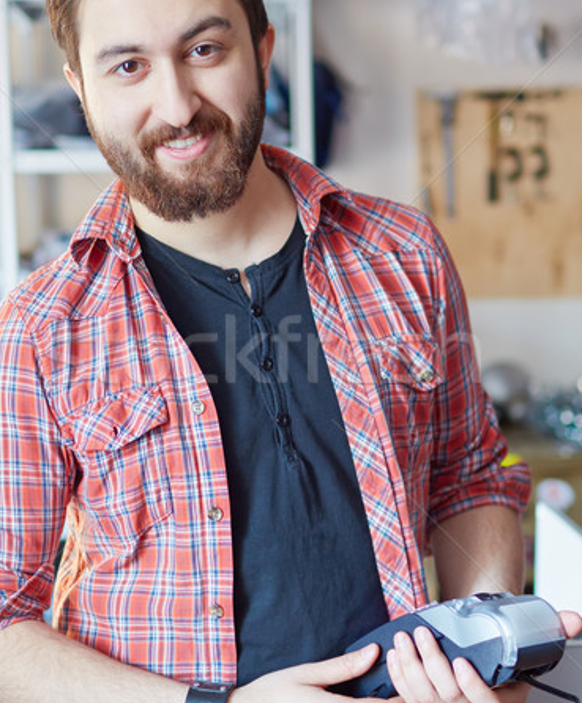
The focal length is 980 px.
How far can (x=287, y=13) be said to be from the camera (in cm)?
255

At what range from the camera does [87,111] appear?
0.94 metres

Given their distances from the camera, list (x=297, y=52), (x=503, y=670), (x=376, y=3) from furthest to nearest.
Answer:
(x=376, y=3)
(x=297, y=52)
(x=503, y=670)

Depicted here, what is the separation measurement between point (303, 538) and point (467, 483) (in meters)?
0.23

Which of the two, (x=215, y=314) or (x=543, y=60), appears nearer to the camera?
(x=215, y=314)

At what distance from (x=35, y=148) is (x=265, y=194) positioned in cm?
165

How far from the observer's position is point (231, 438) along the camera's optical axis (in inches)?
34.2

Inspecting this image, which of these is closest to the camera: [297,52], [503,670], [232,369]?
[503,670]

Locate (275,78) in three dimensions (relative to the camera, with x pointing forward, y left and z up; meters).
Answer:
(2.66, 0.04, 0.74)

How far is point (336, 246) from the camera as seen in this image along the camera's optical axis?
38.2 inches

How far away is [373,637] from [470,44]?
2181mm

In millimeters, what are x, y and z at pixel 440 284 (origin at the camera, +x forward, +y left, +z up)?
(975, -148, 66)

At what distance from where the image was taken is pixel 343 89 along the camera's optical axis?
3.00m

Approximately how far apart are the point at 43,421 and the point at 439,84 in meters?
2.52

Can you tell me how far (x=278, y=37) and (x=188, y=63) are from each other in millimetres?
2053

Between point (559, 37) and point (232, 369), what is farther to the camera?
point (559, 37)

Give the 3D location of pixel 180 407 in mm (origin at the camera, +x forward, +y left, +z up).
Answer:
(860, 97, -49)

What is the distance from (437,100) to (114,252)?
7.78ft

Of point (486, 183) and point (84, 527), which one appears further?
point (486, 183)

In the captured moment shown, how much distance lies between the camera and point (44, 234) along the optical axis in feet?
8.86

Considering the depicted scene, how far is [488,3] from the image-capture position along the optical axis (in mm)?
2624

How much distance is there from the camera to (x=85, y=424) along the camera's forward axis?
2.74 feet

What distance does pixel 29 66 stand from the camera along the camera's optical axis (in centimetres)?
284
